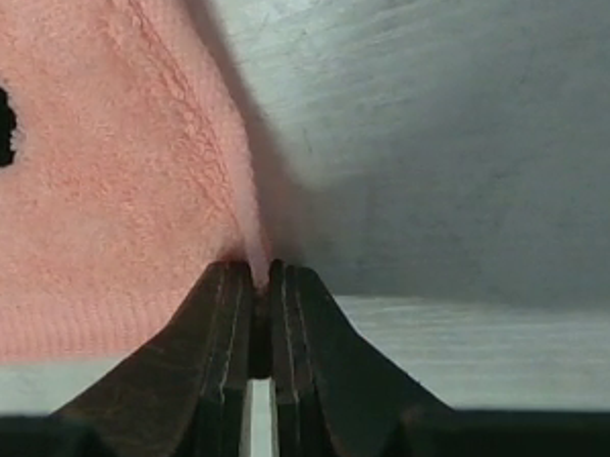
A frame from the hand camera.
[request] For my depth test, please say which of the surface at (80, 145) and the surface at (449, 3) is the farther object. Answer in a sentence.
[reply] That would be the surface at (80, 145).
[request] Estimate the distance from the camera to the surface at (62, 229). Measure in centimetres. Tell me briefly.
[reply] About 14.9 centimeters.
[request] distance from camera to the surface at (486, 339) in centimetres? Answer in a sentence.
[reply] It's roughly 15.0 centimeters from the lens.
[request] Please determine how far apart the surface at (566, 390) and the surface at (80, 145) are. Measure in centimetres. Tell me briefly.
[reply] Straight line: 9.8 centimeters.
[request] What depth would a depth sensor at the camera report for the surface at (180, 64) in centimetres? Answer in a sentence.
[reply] It's about 11.9 centimeters away.
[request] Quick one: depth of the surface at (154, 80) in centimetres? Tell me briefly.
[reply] Looks like 12.2 centimeters.
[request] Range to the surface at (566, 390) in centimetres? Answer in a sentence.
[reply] Its depth is about 15.3 centimeters.
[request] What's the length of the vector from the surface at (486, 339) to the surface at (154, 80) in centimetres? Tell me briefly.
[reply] Straight line: 7.6 centimeters.
